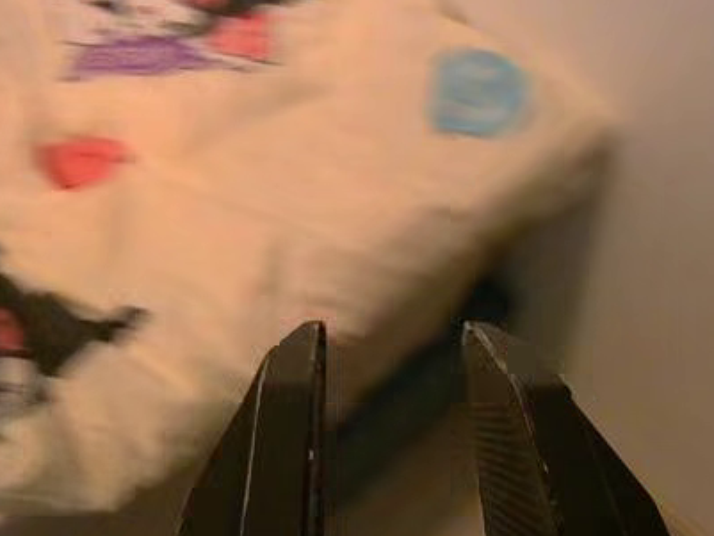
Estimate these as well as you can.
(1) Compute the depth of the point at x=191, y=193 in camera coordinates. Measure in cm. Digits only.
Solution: 53.1
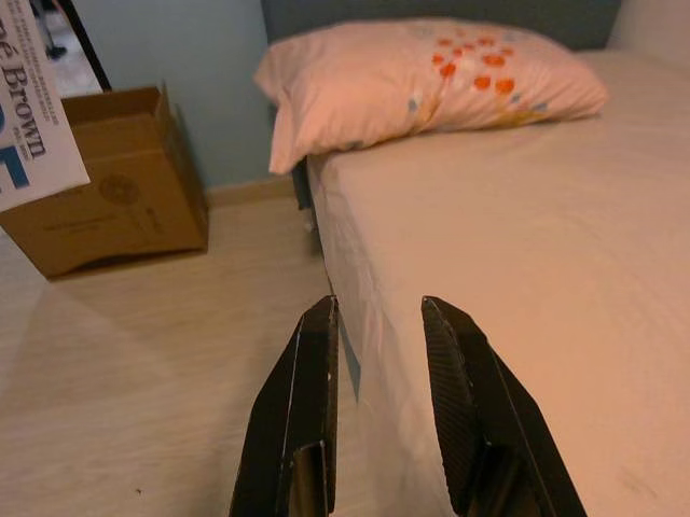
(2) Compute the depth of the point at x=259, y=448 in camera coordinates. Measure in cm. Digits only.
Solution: 6.8
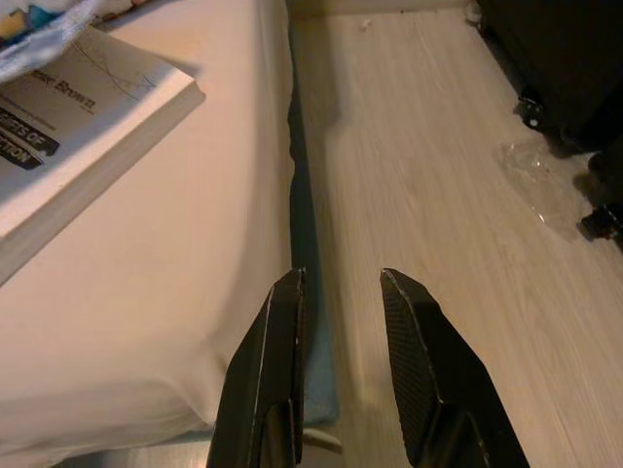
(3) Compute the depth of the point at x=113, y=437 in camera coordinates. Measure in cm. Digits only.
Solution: 19.4
